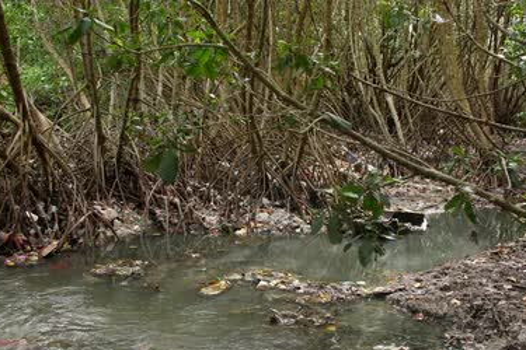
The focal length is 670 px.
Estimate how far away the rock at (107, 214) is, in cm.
607.8
